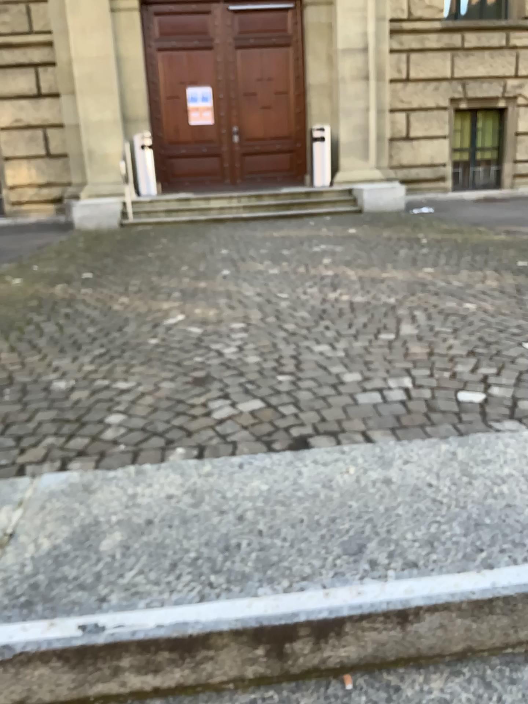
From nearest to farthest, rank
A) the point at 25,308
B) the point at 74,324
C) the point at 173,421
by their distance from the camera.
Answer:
the point at 173,421
the point at 74,324
the point at 25,308

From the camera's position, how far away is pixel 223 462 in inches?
70.8

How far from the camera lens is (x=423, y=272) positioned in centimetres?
444

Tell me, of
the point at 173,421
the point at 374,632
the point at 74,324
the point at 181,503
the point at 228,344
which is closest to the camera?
the point at 374,632

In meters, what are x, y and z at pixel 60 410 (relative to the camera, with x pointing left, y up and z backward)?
(0.78, -0.25, -2.28)

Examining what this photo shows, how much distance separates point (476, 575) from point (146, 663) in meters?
0.69

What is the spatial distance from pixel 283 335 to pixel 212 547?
1.78 m

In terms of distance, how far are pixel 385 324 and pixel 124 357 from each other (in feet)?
4.49

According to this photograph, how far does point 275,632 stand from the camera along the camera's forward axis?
118cm

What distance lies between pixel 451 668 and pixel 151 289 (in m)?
3.57

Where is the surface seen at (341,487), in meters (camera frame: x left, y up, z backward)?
(-0.21, -0.39, -1.62)

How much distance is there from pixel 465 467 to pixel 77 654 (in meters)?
1.09

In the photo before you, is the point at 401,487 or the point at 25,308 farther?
the point at 25,308

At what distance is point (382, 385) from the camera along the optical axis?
2.33m

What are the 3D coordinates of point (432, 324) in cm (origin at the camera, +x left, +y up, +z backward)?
(-89, 10, -311)

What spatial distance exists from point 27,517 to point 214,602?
2.06ft

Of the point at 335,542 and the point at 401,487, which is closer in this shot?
the point at 335,542

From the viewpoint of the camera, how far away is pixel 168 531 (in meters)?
1.46

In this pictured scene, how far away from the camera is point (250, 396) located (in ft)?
7.51

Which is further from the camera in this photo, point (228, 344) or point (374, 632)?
point (228, 344)

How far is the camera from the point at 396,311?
344 cm

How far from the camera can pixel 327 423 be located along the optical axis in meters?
2.03

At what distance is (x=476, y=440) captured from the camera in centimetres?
183
